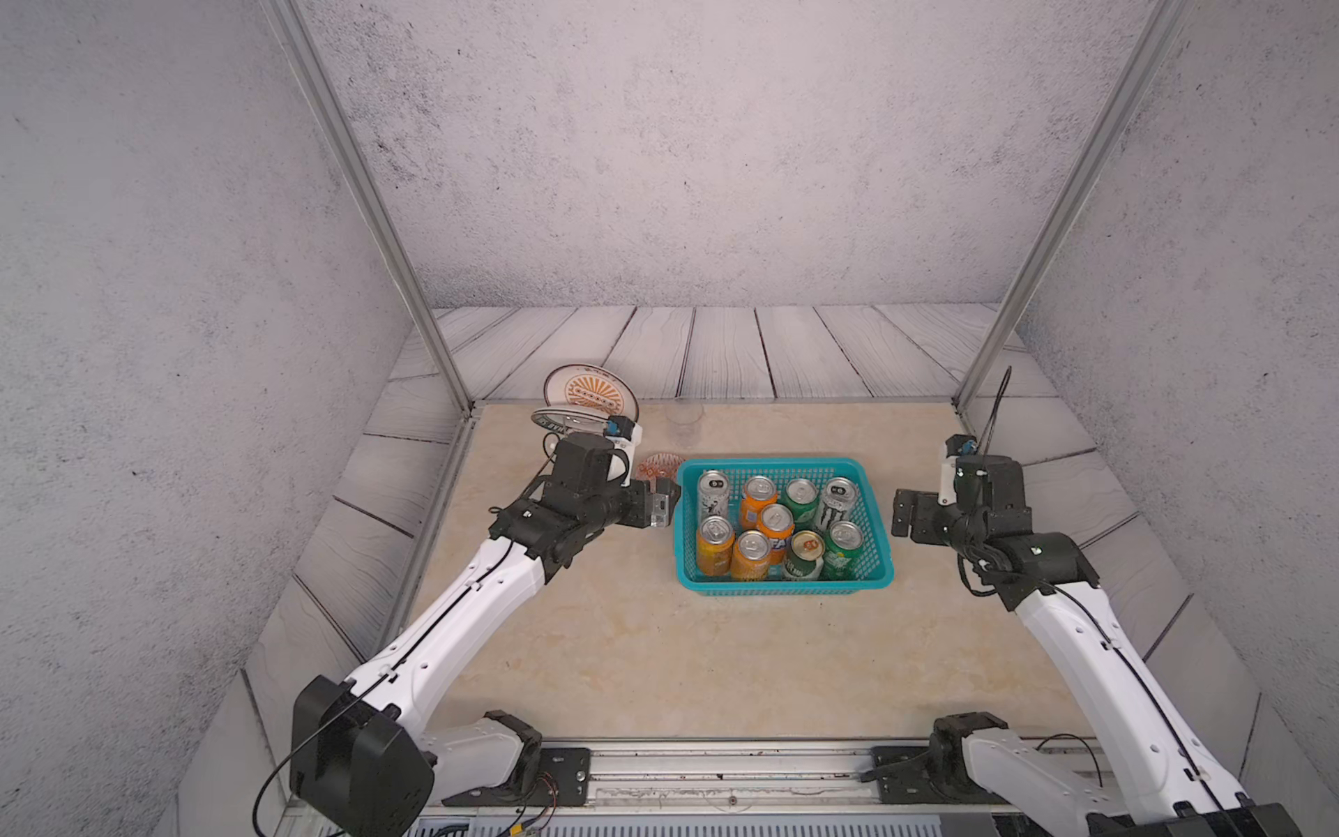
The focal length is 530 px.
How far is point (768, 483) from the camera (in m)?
0.943
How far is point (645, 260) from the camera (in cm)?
100.1
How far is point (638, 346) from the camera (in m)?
1.146
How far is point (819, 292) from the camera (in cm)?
104.9
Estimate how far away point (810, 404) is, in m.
1.246
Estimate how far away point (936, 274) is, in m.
1.022
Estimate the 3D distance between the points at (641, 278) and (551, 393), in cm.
29.2
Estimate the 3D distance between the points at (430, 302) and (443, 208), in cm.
20.7
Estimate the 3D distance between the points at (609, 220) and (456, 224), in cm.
27.6
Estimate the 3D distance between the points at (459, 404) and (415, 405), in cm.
17.7
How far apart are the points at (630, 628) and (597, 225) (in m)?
0.711
